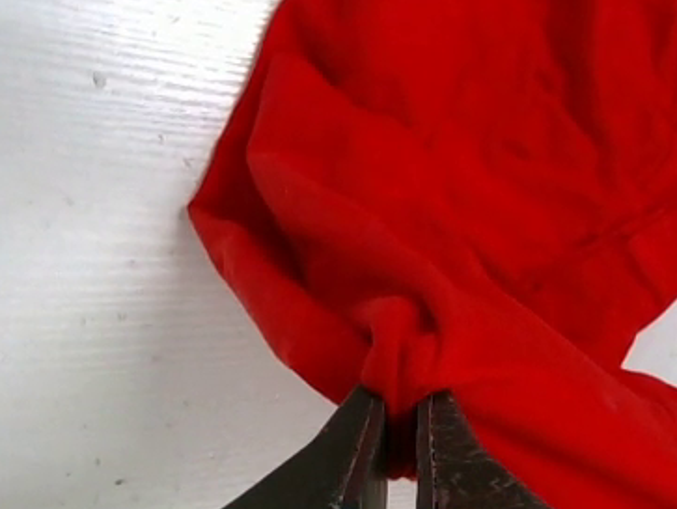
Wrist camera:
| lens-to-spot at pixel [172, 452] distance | 29cm. |
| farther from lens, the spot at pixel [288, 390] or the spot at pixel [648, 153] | The spot at pixel [648, 153]. |
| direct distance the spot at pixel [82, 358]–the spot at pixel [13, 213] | 6cm. |
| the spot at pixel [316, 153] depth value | 27cm. |
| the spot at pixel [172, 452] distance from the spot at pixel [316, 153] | 13cm. |
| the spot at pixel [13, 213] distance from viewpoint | 27cm. |
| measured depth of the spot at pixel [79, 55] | 28cm. |
